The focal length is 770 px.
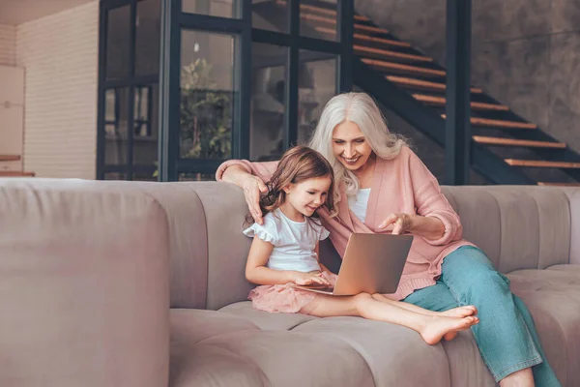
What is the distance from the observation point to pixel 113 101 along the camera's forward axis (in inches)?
313

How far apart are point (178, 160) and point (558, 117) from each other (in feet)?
12.6

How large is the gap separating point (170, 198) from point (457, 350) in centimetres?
100

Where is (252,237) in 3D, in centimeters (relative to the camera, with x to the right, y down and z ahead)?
(-13, 15, 260)

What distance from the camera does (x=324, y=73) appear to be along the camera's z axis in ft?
17.7

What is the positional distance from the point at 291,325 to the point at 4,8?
7.86 m

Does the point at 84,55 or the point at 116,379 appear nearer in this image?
the point at 116,379

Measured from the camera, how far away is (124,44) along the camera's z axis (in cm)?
770

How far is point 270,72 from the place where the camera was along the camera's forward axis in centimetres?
506

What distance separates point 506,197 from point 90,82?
6006 millimetres

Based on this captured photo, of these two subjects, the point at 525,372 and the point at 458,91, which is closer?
the point at 525,372

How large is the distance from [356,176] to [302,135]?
251cm

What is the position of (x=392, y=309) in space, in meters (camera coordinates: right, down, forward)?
(0.30, 0.33, 2.22)

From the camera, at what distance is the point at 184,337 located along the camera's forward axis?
1945 mm

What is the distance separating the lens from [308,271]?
2539mm

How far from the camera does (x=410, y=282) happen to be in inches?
103

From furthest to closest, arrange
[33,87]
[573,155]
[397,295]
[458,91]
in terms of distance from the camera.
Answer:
1. [33,87]
2. [573,155]
3. [458,91]
4. [397,295]

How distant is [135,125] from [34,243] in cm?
654

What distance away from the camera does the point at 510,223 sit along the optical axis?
11.9 ft

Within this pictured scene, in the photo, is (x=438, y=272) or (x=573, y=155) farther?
(x=573, y=155)

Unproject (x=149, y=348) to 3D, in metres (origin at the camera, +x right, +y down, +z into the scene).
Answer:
(-0.26, 0.29, 1.41)

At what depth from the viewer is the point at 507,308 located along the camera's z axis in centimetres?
224

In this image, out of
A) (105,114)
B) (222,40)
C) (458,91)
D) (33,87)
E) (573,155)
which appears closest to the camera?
(222,40)
